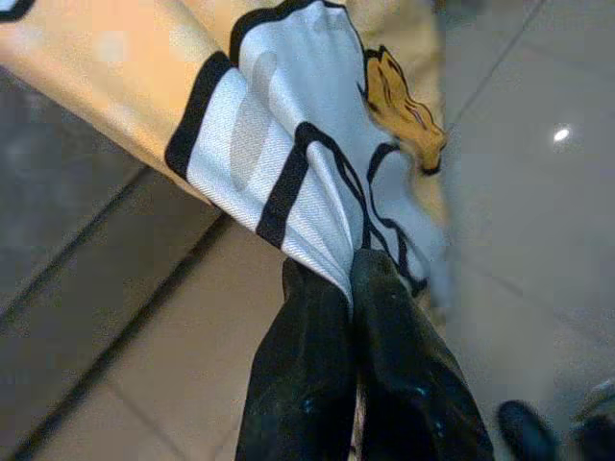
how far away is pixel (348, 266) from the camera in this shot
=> 8.2 centimeters
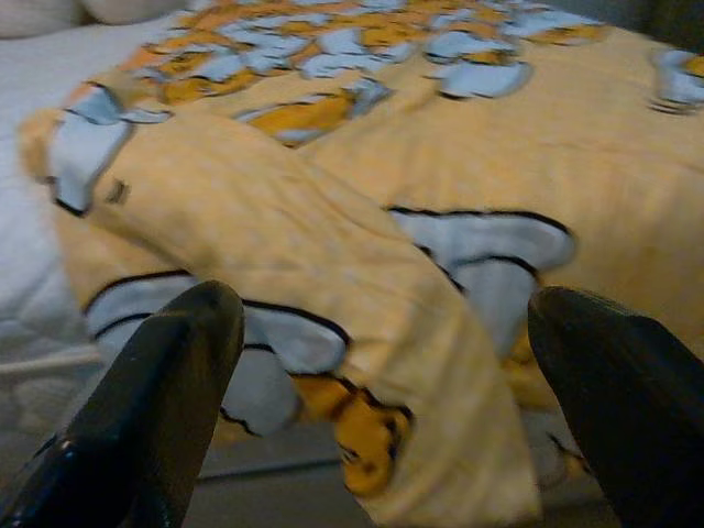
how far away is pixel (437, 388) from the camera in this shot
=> 32.2 centimeters
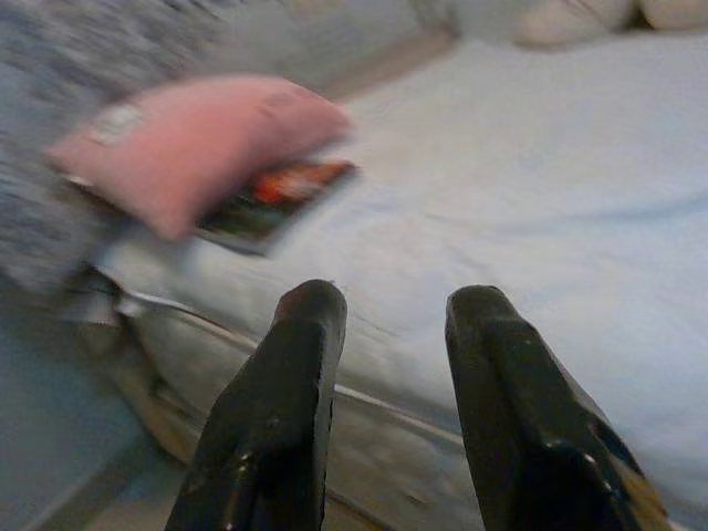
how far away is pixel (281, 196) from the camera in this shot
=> 58.8 centimeters
